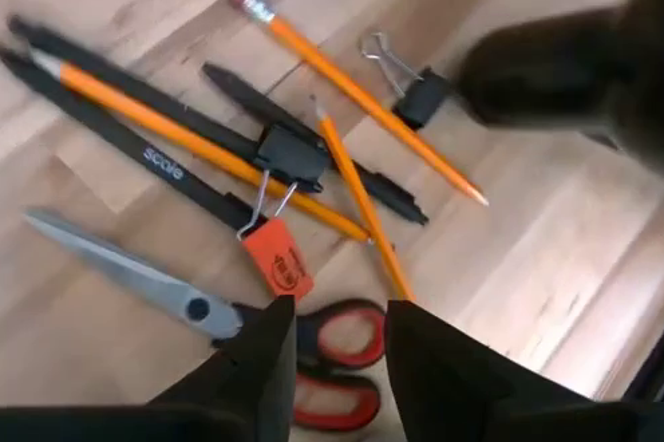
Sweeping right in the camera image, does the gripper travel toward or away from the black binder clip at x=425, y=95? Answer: toward
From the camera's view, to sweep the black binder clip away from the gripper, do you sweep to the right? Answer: yes
